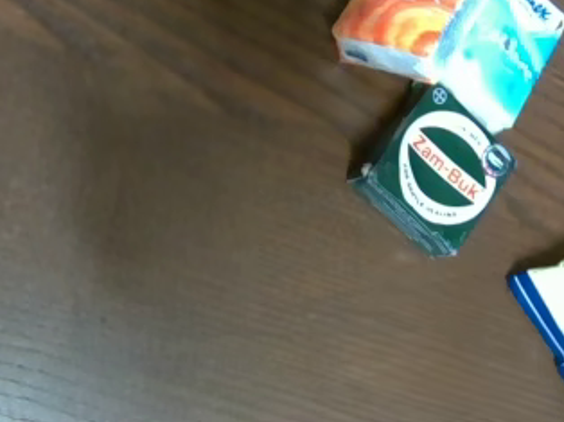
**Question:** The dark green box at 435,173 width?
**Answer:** 2.4 inches

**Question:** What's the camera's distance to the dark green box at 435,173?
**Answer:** 11.2 inches

